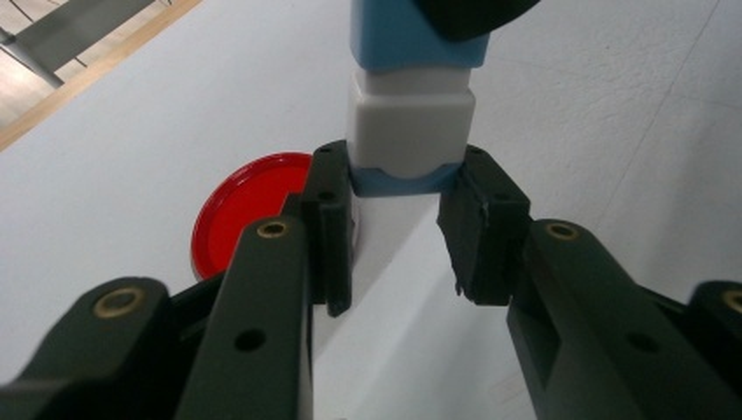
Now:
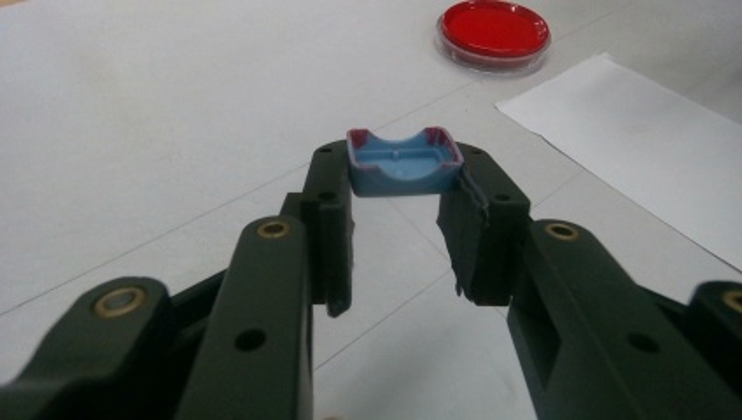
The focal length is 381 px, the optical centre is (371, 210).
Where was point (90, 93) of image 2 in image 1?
out of view
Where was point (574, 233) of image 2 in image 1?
on the gripper
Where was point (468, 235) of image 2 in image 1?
on the gripper
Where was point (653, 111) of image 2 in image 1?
hidden
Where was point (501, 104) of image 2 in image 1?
hidden
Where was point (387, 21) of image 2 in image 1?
[150, 233]
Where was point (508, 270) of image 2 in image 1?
on the gripper
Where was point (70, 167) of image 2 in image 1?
out of view
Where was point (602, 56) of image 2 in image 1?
hidden
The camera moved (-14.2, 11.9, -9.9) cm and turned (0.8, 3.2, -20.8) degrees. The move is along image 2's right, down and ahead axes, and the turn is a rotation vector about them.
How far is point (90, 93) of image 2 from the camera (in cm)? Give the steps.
Match in image 1: out of view, so can't triangulate
Depth by eye ≈ 23.7 cm
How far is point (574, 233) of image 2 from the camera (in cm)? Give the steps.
Match in image 1: it moves with the camera, so can't triangulate
Depth by eye ≈ 7.7 cm
